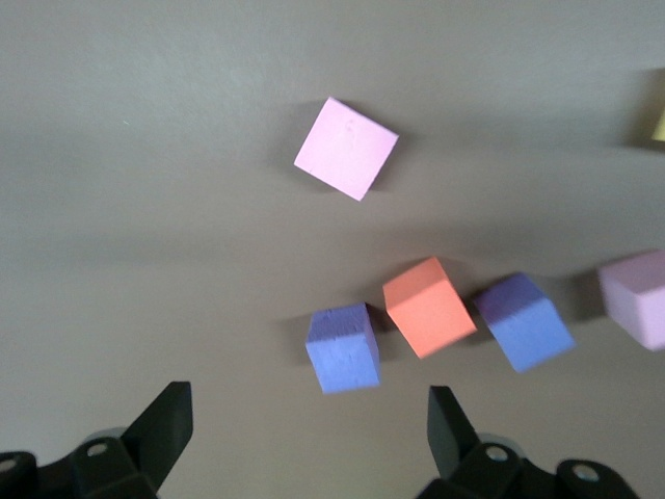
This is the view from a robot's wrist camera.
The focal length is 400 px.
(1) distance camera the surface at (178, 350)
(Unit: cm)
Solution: 46.6 cm
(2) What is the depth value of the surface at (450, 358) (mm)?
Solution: 455 mm
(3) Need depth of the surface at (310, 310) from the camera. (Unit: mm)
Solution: 442 mm
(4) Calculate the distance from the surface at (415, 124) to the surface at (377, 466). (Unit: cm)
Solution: 41.8 cm
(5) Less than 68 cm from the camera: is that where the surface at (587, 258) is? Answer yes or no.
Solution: yes
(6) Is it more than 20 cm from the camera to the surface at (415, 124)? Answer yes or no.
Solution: yes
